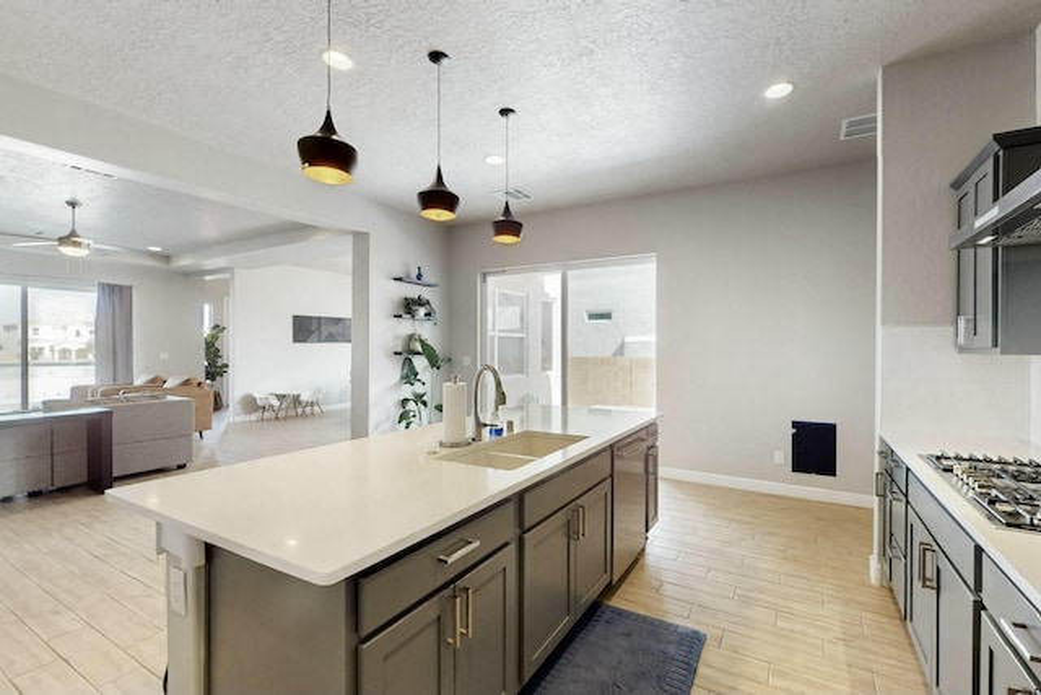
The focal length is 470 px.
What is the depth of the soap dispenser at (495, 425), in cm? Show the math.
Edge pixels: (494, 408), (496, 438)
True size ≈ 15.7 cm
Size in pixels = √((496 − 494)² + (438 − 408)²) = 30 px
Distance from the camera = focal length × true size ÷ size in pixels = 470 × 15.7 ÷ 30 = 246.0 cm
